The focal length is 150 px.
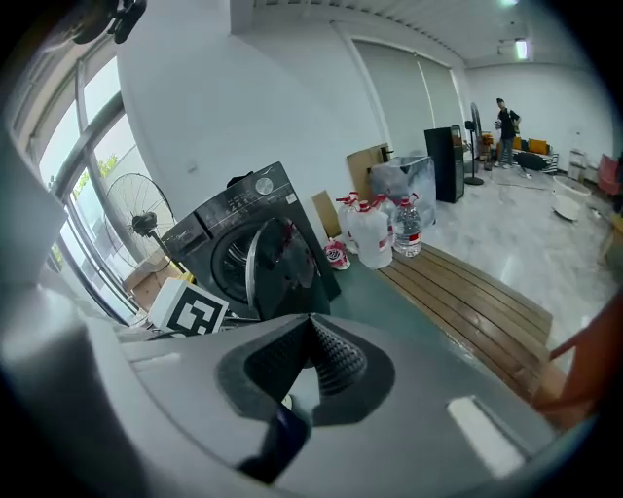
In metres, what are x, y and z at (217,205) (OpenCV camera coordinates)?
(-0.358, -0.144, 0.495)

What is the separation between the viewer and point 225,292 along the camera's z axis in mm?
647

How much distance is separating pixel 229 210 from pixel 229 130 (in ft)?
3.236

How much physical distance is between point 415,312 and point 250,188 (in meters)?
0.992

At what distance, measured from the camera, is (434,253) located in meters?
1.064

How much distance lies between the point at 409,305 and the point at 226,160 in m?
1.678

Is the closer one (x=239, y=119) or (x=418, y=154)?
(x=239, y=119)

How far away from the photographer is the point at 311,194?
1405 mm

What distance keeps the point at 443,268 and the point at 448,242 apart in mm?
528

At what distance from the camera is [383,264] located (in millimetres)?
1067

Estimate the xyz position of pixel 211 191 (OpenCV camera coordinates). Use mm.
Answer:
(-864, -454, 1089)

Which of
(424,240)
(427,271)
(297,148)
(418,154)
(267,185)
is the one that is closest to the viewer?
(267,185)

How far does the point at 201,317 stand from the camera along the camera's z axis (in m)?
0.138

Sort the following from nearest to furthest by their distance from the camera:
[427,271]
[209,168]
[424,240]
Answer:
1. [427,271]
2. [209,168]
3. [424,240]

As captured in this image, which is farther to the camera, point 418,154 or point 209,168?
point 418,154

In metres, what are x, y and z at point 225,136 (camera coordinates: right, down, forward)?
(-0.717, -0.888, 0.956)

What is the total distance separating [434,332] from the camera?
1.724ft

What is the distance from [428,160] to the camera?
3.608 ft

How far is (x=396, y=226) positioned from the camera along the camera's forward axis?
110.5 centimetres

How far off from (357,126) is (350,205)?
94.6 centimetres

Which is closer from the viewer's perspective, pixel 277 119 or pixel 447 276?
pixel 447 276

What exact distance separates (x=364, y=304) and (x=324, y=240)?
0.798 m

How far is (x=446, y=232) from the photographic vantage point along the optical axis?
50.47 inches
